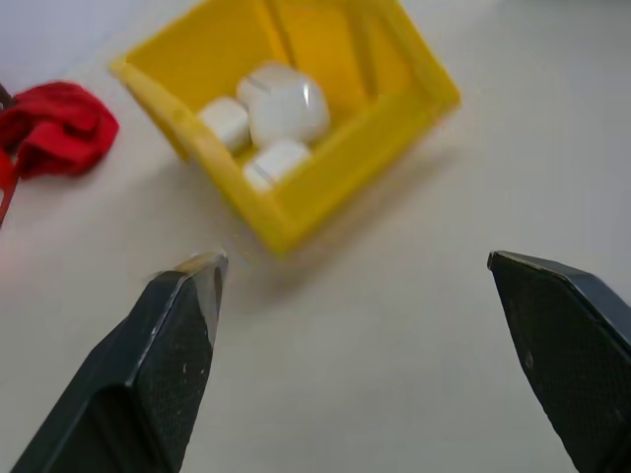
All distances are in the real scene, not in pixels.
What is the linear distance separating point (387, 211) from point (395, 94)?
0.196 ft

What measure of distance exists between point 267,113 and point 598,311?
221 mm

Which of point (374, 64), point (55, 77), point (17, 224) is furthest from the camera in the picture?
point (55, 77)

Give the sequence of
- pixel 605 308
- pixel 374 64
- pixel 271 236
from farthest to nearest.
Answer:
pixel 374 64
pixel 271 236
pixel 605 308

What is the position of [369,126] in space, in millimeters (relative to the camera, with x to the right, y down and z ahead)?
(29, -54, 179)

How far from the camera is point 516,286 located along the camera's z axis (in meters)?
0.09

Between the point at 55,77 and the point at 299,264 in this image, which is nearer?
the point at 299,264

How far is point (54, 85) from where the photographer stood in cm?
43.4

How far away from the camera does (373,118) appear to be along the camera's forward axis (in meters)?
0.18

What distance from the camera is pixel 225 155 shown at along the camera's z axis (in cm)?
17.0

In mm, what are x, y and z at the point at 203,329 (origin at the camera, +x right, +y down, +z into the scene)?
(-21, 18, 78)

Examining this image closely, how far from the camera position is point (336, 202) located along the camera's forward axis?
0.592 feet

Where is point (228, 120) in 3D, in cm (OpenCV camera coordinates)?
(-5.2, -8.1, 25.6)

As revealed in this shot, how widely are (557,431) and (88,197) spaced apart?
38.1 cm

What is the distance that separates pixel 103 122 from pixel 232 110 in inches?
7.95

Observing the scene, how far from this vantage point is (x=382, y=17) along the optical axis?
0.19 metres

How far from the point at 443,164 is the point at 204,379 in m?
0.18

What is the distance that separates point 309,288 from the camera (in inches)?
7.72

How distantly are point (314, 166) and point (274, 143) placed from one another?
0.247 ft

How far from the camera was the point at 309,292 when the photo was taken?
19.4 cm

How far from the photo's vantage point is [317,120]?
0.24 m

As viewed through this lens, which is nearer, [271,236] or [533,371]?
[533,371]

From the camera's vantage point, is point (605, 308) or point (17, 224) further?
point (17, 224)
